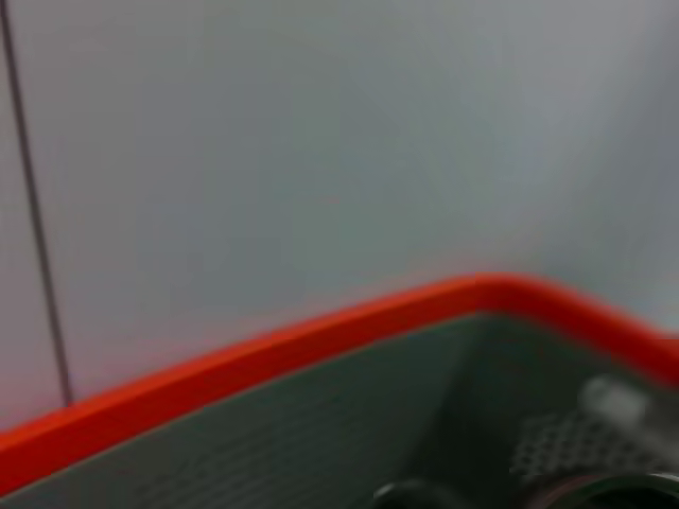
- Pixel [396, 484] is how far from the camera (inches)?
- Approx. 17.0 in
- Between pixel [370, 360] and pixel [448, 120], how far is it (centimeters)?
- Approx. 13.7 cm
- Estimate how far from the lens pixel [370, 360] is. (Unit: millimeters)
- Approx. 362 mm
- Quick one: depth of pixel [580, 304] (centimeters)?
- Approx. 38.9 cm
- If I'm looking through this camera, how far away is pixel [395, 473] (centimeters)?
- Approx. 42.6 cm
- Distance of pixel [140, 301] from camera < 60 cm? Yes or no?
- Yes
